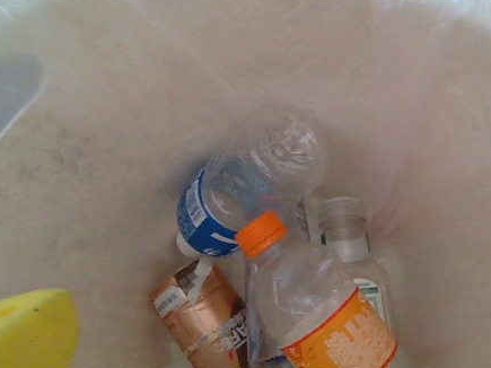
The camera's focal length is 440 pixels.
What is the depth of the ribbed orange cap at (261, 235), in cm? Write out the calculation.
Physical span: about 1.8 cm
Endpoints: (251, 221), (270, 247)
Span in pixels = sqrt((270 - 251)^2 + (247 - 221)^2) = 32 px
Depth = focal length * physical span / span in pixels = 440 * 1.8 / 32 = 24.8 cm
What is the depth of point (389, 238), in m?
0.360
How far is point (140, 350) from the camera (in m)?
0.312
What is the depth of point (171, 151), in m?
0.301
